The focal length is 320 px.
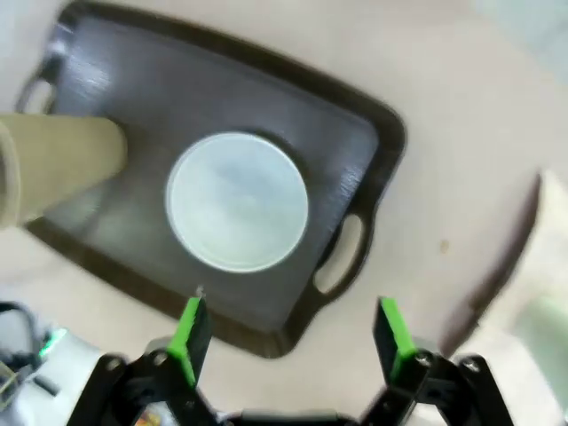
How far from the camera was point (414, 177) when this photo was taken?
0.966ft

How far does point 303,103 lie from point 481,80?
18.3 cm

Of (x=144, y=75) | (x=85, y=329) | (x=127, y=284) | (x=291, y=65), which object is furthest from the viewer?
(x=85, y=329)

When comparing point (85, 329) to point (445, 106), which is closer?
point (445, 106)

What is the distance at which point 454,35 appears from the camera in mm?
249

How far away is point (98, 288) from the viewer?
364mm

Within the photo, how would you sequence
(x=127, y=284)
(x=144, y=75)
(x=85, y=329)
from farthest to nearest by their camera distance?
(x=85, y=329) > (x=127, y=284) > (x=144, y=75)

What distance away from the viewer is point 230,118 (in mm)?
287

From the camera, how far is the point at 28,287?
1.245 ft

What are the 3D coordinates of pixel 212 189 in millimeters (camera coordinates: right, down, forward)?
(-66, -26, 275)

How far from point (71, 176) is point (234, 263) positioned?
6.15 inches

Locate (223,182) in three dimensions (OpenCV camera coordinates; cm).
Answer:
(-5.7, -3.3, 27.7)

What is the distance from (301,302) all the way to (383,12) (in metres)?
0.303

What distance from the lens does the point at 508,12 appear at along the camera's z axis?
0.232 meters

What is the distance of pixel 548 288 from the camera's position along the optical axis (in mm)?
306

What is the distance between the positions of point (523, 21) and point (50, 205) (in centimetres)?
48.4

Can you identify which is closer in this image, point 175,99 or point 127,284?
point 175,99

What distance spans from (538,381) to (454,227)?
32.9 cm

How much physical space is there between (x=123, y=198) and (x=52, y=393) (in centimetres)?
39.3

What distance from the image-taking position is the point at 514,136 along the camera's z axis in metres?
0.272

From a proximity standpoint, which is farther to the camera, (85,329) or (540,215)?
(85,329)

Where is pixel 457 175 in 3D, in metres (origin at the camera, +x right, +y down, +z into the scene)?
(0.169, -0.044, 0.290)

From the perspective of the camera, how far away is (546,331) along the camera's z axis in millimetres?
265
